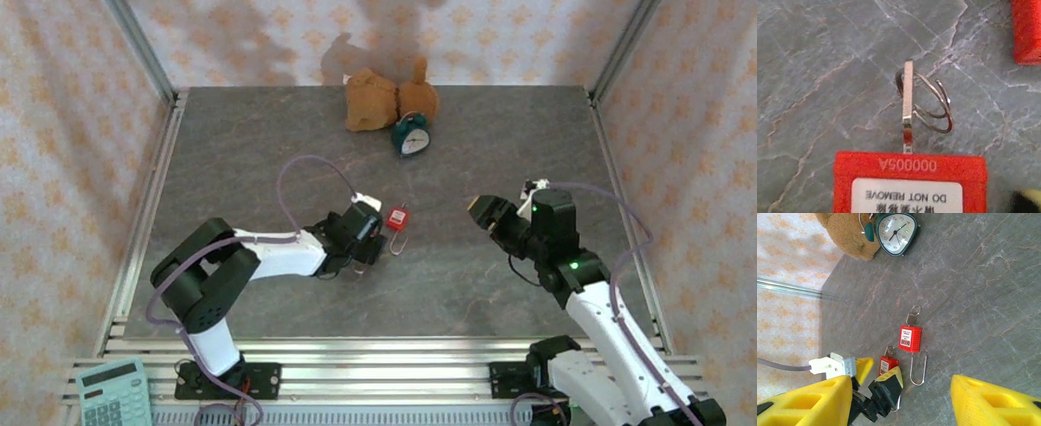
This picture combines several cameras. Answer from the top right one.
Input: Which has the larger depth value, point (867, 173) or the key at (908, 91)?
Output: key at (908, 91)
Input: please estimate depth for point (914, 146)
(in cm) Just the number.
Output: 10.9
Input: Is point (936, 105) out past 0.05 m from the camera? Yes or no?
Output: yes
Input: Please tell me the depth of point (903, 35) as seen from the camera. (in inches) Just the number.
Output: 4.5
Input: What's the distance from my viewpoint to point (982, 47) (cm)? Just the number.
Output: 11.4
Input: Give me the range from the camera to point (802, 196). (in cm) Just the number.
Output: 10.8
